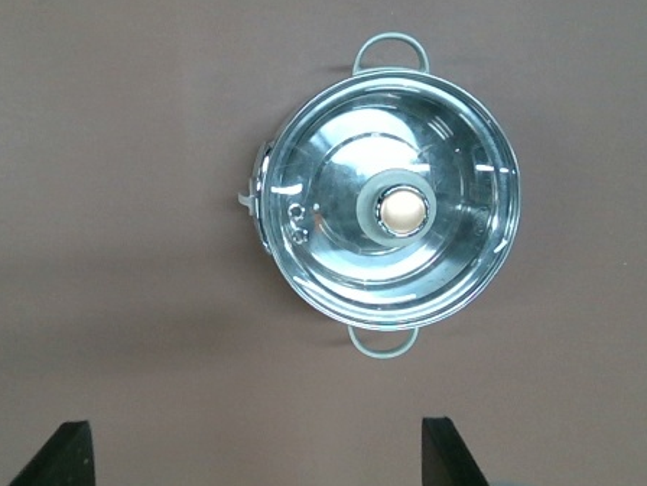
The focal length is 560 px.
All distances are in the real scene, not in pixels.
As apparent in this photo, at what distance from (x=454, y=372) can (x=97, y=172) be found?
0.482 meters

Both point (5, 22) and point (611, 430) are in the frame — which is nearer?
point (5, 22)

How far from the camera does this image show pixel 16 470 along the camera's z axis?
0.672 meters

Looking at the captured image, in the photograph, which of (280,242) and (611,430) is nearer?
(280,242)

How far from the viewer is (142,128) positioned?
61.5 cm

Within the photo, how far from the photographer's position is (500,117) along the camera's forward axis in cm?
64.0

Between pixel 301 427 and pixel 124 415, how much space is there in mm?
214

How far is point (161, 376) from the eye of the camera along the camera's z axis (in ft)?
2.184

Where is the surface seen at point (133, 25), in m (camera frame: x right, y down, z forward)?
(-0.209, -0.239, 0.596)

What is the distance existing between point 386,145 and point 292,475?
418mm

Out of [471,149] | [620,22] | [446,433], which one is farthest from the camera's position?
[620,22]

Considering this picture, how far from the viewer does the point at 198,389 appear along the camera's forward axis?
0.672 meters

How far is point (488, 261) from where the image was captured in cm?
54.1

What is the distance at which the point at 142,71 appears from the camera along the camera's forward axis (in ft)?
1.984

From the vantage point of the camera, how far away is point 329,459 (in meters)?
0.697

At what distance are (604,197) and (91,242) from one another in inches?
23.57

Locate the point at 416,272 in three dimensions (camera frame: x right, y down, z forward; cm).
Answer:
(9.5, 3.0, 58.2)

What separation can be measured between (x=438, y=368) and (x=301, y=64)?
1.285ft

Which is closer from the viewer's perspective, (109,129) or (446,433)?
(446,433)

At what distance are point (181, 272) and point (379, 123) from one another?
0.282 metres

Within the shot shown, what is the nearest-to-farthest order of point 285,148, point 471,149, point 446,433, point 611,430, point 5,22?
point 446,433, point 285,148, point 471,149, point 5,22, point 611,430

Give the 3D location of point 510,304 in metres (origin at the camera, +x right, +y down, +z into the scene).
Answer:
(0.222, 0.073, 0.679)

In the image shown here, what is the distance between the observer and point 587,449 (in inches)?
28.25
